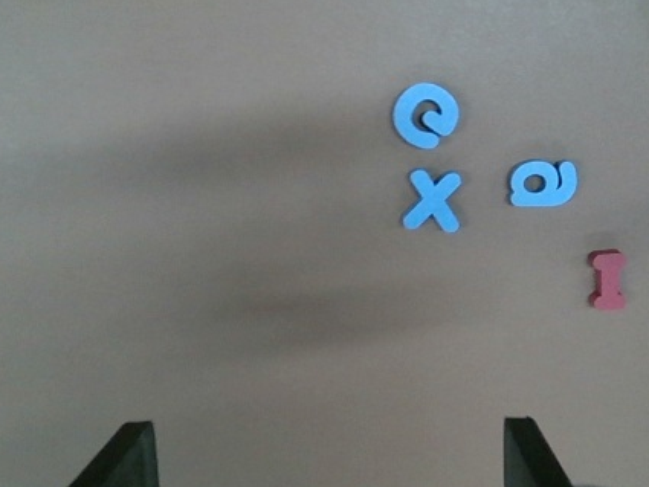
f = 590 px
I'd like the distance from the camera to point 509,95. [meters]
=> It's about 0.290 meters away.
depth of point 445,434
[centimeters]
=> I'd estimate 34.9 centimeters.
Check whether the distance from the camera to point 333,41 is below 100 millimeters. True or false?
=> False
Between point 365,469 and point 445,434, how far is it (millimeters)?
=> Around 53 millimeters.
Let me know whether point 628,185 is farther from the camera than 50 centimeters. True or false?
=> False
